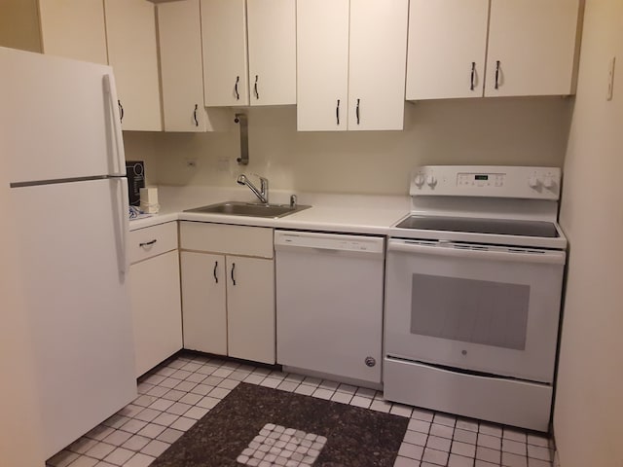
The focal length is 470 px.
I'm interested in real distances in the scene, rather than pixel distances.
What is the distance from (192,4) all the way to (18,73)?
1458 mm

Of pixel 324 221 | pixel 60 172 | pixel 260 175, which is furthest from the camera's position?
pixel 260 175

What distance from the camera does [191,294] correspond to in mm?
2859

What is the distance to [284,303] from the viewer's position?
2.63m

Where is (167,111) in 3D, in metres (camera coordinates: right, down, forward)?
(-0.92, -0.78, 3.02)

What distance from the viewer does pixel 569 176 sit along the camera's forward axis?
2223 millimetres

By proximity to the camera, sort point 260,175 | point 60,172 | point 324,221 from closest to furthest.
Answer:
point 60,172 → point 324,221 → point 260,175

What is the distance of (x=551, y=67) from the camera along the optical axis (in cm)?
217

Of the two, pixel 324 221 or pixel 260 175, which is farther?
pixel 260 175

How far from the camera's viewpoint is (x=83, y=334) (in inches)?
79.5

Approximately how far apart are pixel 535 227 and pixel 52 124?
7.30 ft

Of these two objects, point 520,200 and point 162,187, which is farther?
point 162,187

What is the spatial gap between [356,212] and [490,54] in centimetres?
108

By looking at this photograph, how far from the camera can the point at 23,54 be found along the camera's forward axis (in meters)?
1.69

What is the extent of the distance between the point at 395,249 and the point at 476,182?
0.67m

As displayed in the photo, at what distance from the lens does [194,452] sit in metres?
2.06

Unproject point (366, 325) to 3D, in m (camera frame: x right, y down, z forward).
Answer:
(0.29, 0.48, 2.46)

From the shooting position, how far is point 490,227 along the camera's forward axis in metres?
2.37

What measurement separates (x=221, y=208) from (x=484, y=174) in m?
1.65

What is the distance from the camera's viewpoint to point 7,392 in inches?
65.2

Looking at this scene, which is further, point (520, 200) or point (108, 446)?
point (520, 200)

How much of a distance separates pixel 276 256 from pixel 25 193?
4.13 feet

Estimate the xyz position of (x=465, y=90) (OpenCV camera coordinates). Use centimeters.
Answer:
(76, -71, 233)
